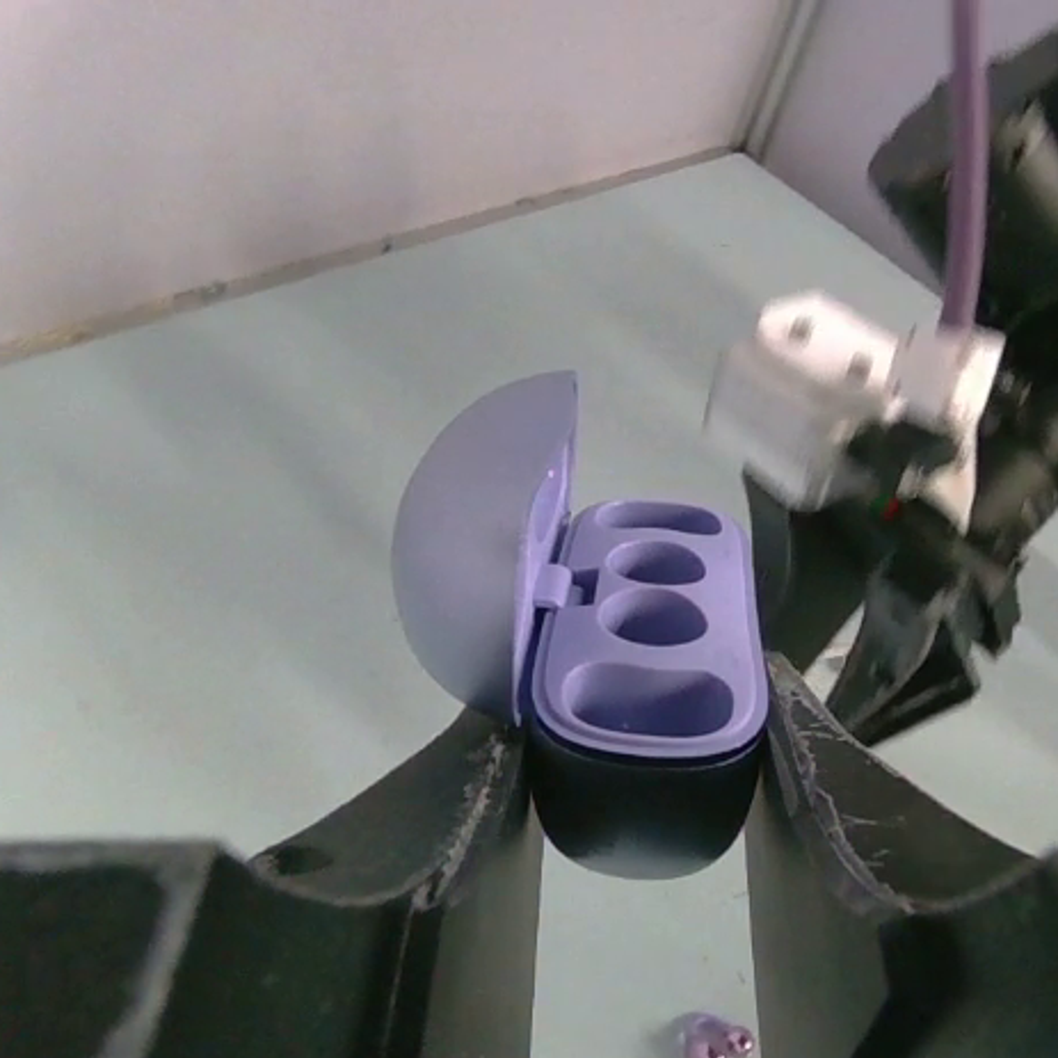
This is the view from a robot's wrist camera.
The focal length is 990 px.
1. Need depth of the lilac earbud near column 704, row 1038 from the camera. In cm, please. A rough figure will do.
Close to 6 cm.
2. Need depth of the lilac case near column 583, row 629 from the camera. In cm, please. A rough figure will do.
Close to 11 cm.
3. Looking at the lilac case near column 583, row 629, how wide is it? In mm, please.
Just about 50 mm.
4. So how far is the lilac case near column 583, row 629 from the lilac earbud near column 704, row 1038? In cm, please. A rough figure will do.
Estimated: 6 cm.
